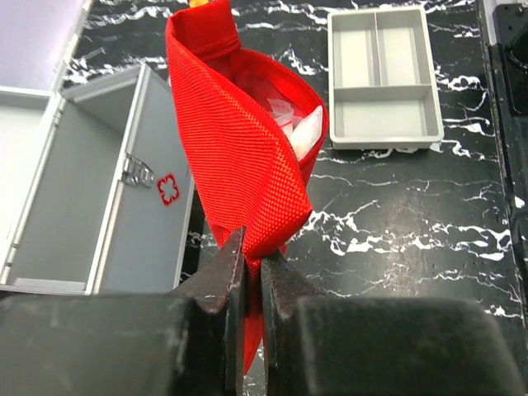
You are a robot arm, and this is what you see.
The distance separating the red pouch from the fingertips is 39 millimetres.
